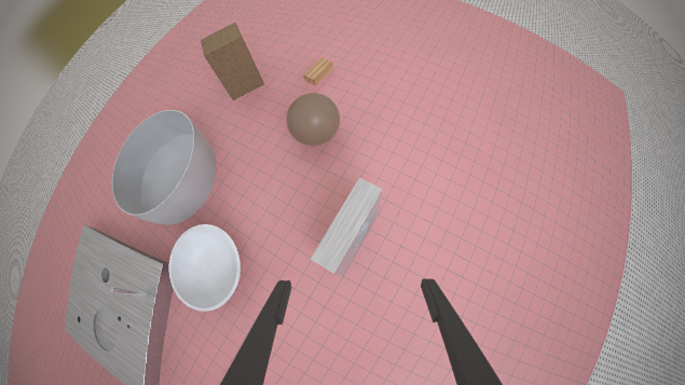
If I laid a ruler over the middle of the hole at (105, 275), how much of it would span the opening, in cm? 2
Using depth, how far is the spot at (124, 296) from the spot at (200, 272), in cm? 11
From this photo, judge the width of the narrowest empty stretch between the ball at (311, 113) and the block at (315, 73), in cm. 5
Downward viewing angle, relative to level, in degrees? 70
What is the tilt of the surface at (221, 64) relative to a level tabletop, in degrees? 90
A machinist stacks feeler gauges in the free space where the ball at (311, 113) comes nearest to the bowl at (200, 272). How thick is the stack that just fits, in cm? 12
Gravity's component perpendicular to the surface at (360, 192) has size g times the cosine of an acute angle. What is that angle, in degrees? 0
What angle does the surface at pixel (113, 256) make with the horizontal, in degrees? 0
